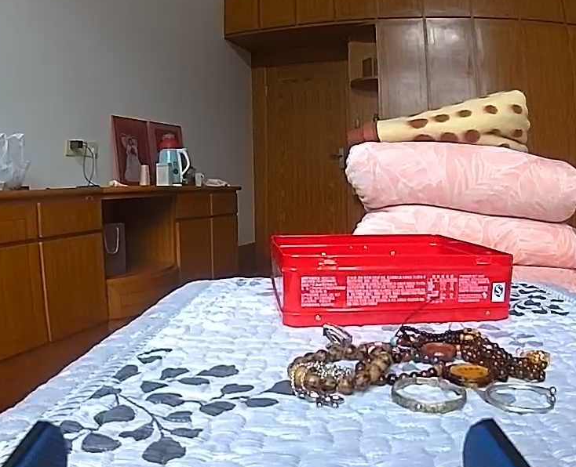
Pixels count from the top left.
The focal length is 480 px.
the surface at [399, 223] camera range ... 4.1 ft.
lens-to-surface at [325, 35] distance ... 13.2 ft.
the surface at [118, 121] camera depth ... 9.2 ft.
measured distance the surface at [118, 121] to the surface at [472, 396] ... 9.5 ft.
